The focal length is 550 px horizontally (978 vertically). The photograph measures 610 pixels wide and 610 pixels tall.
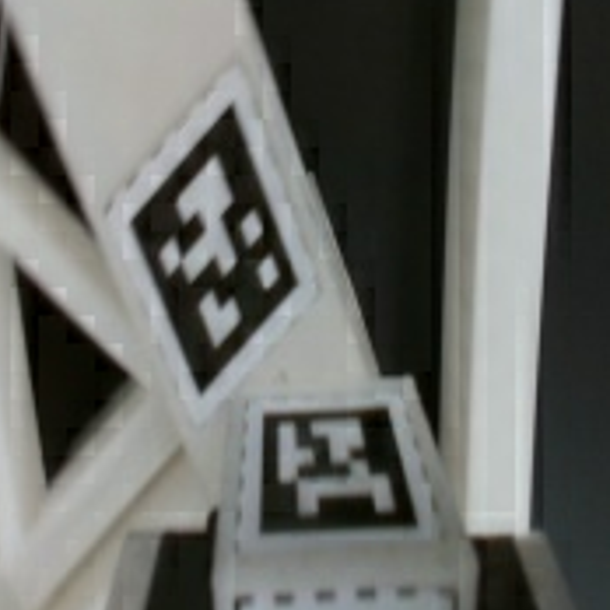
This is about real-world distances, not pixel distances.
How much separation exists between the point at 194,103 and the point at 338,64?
0.198 feet

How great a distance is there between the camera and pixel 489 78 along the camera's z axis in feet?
0.51

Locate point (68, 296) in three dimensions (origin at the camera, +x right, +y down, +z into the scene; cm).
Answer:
(-6.6, -0.1, 15.4)

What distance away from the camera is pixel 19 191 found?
5.93 inches

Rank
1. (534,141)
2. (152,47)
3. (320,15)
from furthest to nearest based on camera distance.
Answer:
(320,15) → (534,141) → (152,47)

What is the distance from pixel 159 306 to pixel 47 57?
4.4cm

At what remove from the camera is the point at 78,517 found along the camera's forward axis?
0.534ft

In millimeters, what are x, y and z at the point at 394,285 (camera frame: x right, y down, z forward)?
(31, -4, 191)

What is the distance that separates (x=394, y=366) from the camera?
196 mm

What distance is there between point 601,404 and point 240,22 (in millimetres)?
153

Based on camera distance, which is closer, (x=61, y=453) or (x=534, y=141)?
(x=534, y=141)

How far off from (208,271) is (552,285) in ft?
0.41

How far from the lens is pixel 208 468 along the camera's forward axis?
0.487 ft

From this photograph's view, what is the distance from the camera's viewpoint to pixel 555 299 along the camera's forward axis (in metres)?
0.20

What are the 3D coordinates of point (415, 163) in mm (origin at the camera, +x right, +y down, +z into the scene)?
(37, -27, 186)

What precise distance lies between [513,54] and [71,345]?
0.491ft

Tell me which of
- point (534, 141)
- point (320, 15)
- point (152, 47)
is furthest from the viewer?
point (320, 15)

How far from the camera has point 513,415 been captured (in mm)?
167

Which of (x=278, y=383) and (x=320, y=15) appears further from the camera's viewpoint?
(x=320, y=15)

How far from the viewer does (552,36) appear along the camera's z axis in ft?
0.50

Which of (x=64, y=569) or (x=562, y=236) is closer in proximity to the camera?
(x=64, y=569)

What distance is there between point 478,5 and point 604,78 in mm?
61

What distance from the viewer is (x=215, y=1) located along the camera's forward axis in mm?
134
